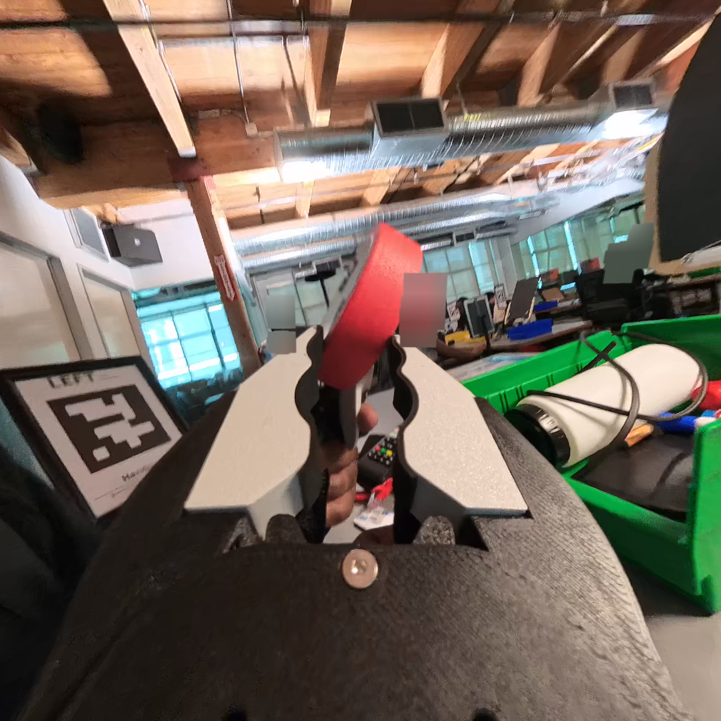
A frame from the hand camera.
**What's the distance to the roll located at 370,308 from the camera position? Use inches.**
5 inches.

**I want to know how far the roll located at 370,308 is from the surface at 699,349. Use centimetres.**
43 centimetres.

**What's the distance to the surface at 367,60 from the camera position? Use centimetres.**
269 centimetres.

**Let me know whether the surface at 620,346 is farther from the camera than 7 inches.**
Yes.

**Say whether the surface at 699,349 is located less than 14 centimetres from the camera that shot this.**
No.

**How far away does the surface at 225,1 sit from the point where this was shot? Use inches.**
79 inches.

